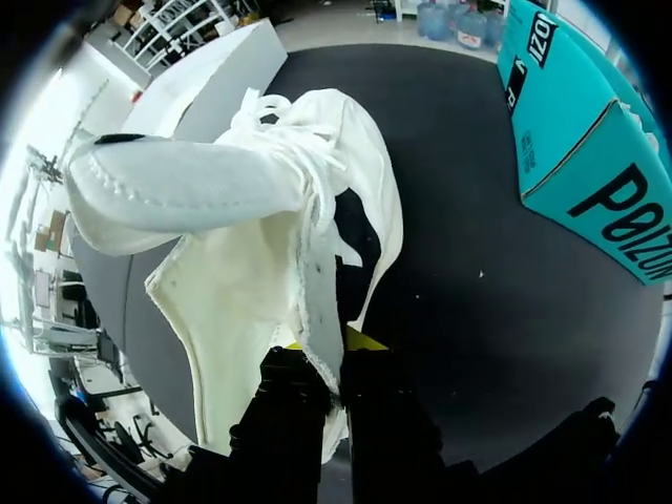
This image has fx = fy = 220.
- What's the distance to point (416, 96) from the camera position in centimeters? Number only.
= 21.2
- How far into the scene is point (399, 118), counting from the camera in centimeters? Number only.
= 21.0
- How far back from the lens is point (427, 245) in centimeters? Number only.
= 17.8
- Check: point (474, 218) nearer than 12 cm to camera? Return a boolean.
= false
